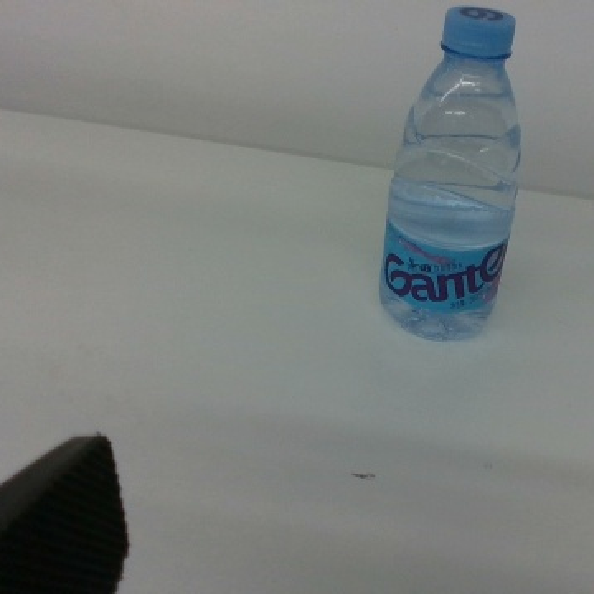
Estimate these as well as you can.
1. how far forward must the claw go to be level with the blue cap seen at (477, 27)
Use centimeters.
Approx. 22.2 cm.
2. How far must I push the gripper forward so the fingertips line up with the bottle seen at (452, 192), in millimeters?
239 mm along the approach axis.
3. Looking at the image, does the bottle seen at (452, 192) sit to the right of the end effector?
yes
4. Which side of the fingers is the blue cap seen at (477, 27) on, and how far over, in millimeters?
Estimate: 31 mm right.
